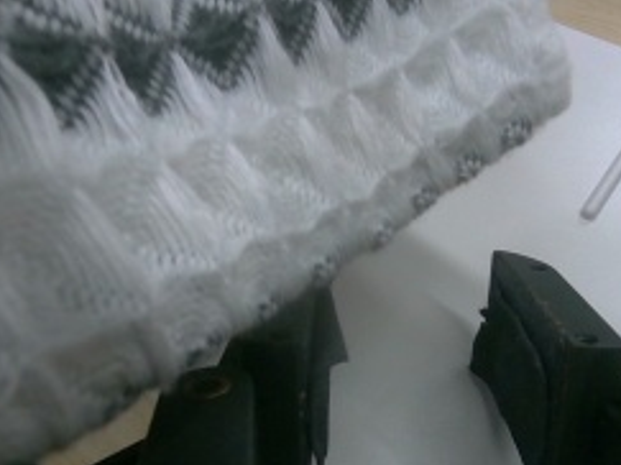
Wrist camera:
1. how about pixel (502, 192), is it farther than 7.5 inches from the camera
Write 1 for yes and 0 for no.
0
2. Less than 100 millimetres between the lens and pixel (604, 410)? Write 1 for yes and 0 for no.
1
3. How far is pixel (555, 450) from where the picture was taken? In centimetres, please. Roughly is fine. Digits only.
7
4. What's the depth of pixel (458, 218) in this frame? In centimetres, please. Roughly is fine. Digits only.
14
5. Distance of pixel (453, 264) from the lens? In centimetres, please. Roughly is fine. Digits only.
12
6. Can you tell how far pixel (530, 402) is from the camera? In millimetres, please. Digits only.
75
